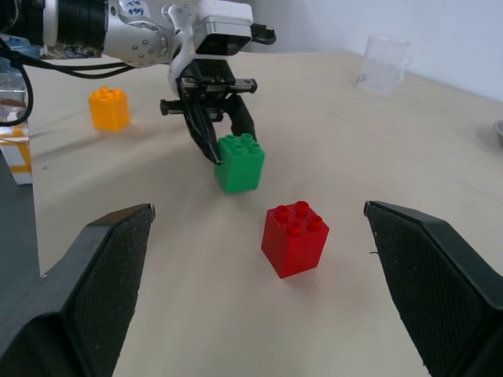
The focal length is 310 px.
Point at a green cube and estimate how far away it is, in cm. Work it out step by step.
Pixel: (238, 172)
Edges: (235, 192), (243, 134)
Size in pixels = √((243 - 235)² + (192 - 134)²) = 59 px
Actual size ≈ 5.2 cm
Distance = focal length · actual size / size in pixels = 310 · 5.2 / 59 = 27.3 cm
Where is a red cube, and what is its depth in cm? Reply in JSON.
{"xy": [295, 233], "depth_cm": 19.2}
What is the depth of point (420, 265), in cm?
7.4
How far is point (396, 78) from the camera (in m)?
0.570
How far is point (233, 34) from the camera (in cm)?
24.7
